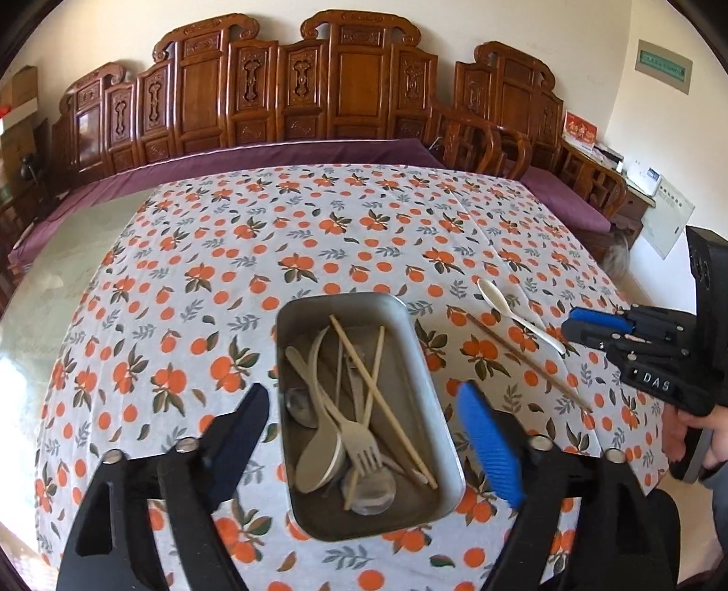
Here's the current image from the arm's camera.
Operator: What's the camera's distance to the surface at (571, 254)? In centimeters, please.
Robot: The depth is 48.9 cm.
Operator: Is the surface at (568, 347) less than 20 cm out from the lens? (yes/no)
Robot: No
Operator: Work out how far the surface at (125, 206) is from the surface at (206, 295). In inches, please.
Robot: My estimate is 17.9 in.
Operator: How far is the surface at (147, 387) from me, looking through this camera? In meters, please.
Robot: The depth is 0.234 m.
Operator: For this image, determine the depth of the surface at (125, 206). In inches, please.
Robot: Looks like 19.3 in.
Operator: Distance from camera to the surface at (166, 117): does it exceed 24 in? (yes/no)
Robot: Yes
